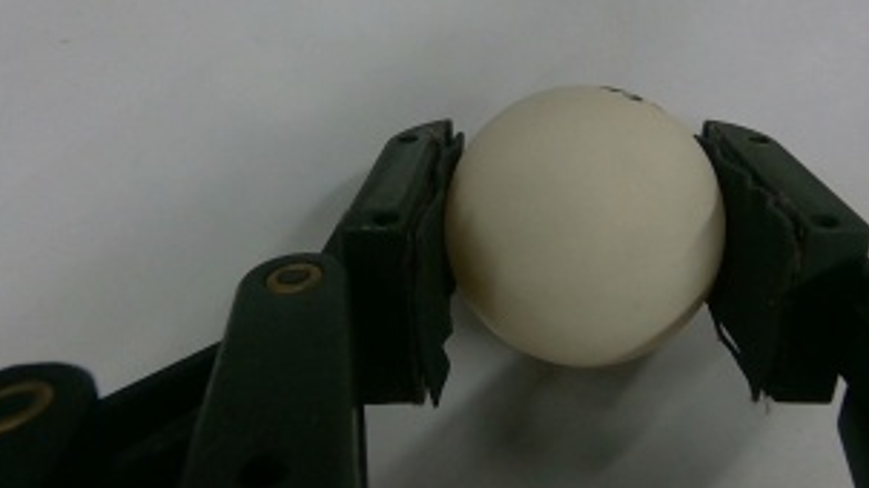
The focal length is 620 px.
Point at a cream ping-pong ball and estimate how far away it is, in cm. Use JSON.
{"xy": [583, 231], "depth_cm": 6.7}
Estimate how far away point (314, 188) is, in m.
0.115
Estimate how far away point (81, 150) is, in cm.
11.8
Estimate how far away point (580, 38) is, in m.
0.125
